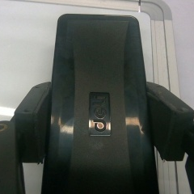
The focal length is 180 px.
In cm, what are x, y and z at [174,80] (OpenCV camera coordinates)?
(5.4, -1.2, 12.9)

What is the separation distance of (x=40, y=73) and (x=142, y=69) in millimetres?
73

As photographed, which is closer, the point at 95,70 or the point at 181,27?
the point at 95,70

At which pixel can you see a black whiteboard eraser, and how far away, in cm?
(98, 109), 8.0 cm

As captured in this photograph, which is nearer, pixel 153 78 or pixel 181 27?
pixel 153 78

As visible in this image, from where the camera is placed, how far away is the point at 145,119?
0.082 meters

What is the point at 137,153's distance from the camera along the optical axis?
7.6cm

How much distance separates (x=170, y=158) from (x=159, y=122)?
0.051ft

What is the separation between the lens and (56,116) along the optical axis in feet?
0.258

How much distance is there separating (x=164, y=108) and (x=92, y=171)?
3.9cm

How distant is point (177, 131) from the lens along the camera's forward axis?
0.071 meters

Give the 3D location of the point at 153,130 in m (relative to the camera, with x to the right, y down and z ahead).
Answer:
(0.026, 0.015, 0.083)

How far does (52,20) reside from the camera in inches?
5.69

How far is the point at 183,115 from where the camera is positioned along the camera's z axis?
2.72 inches

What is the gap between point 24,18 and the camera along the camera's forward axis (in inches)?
5.63

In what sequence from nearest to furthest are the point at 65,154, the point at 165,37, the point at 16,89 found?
the point at 65,154 → the point at 16,89 → the point at 165,37

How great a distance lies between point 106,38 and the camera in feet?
0.307
